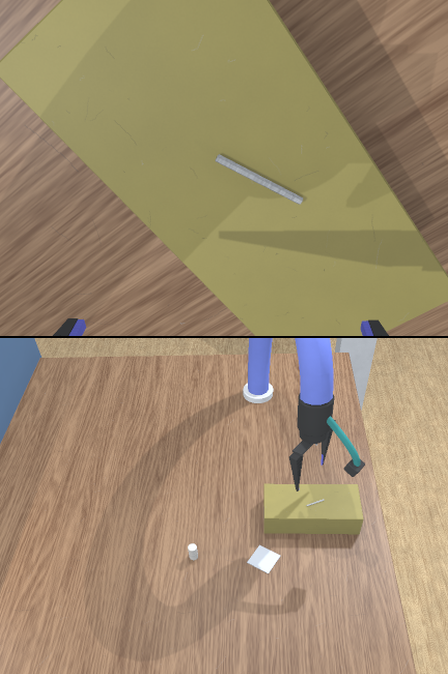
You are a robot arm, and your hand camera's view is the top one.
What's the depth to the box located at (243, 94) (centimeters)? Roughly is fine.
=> Approx. 15 centimeters
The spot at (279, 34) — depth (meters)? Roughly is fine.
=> Approx. 0.14 meters
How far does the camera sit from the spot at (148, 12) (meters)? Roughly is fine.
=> Approx. 0.14 meters
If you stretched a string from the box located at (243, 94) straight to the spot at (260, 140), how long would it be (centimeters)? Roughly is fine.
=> Approx. 2 centimeters
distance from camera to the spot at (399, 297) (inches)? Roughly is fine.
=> Approx. 7 inches
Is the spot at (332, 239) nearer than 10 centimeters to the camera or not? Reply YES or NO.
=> NO
